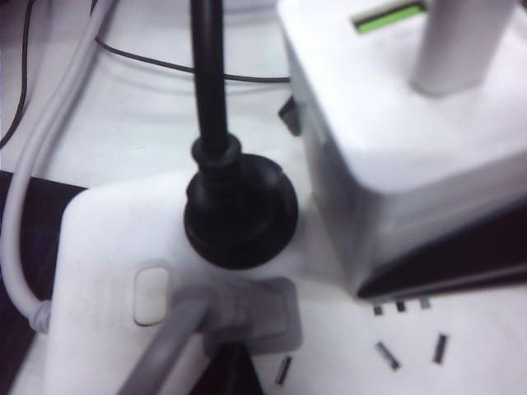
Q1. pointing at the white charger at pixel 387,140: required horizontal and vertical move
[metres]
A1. right: 0.025 m / up: 0.062 m

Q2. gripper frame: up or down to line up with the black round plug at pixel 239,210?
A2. up

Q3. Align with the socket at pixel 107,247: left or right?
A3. left

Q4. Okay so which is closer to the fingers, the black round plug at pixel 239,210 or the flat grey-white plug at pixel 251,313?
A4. the flat grey-white plug

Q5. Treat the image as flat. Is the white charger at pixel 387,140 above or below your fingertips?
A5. above

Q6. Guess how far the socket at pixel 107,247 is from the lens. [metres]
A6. 0.130 m

